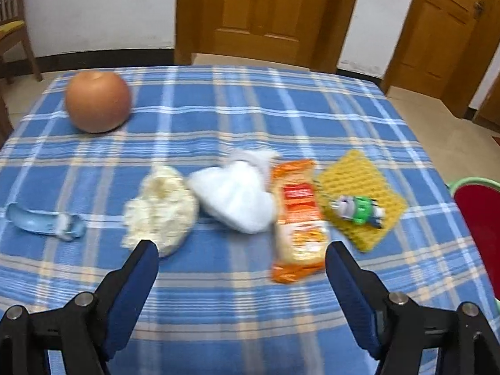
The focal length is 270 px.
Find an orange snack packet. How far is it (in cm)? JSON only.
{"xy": [300, 228], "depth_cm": 18.7}
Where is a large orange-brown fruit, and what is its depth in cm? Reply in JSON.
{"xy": [98, 97], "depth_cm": 22.7}
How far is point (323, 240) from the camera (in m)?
0.18
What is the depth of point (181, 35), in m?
1.38
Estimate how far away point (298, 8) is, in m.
1.43
